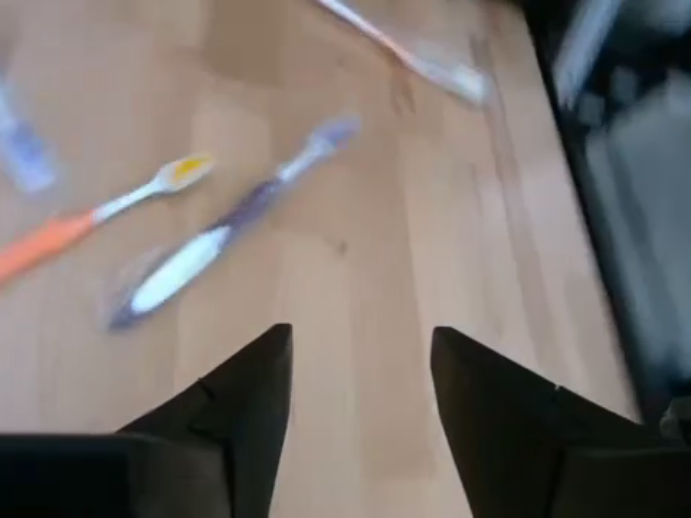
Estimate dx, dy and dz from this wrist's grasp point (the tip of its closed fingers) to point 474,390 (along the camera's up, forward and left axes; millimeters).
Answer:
(-3, -26, -19)

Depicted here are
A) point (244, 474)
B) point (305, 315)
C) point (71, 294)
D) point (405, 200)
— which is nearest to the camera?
point (244, 474)

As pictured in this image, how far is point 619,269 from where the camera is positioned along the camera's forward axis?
16.02 inches

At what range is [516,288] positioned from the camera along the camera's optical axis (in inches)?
13.45

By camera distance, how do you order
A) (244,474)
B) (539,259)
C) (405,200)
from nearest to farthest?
1. (244,474)
2. (405,200)
3. (539,259)

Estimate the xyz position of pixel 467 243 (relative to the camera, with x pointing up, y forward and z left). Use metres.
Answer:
(0.011, 0.333, -0.085)

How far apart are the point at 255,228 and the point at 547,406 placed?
0.204 m

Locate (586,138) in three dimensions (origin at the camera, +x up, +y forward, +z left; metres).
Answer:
(0.117, 0.466, -0.234)

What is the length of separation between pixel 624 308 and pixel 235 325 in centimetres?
32.6

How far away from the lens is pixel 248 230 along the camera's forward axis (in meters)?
0.250

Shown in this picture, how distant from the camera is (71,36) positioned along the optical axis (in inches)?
9.50

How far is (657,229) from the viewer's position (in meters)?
0.409

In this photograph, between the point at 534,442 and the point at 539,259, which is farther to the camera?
the point at 539,259

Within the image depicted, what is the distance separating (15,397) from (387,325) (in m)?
0.184

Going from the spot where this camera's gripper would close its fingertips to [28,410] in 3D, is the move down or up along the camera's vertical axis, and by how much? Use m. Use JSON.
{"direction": "down", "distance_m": 0.039}

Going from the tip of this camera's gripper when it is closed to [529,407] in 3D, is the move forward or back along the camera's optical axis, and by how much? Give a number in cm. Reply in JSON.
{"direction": "back", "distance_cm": 4.1}

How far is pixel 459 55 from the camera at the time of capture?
1.390ft

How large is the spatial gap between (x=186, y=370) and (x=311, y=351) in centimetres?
6.5

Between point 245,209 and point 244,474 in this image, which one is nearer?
point 244,474

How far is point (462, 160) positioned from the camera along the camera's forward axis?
0.367 metres

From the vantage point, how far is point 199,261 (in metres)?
0.229

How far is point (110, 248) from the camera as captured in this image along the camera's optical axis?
0.691 ft

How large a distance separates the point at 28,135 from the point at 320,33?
21.4 centimetres

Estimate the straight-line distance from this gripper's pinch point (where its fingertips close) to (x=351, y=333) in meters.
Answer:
0.150

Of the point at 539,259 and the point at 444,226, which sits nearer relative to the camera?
the point at 444,226

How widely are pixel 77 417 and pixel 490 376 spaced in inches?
6.76

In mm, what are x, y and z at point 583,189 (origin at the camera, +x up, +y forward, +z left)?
(64, 438, -217)
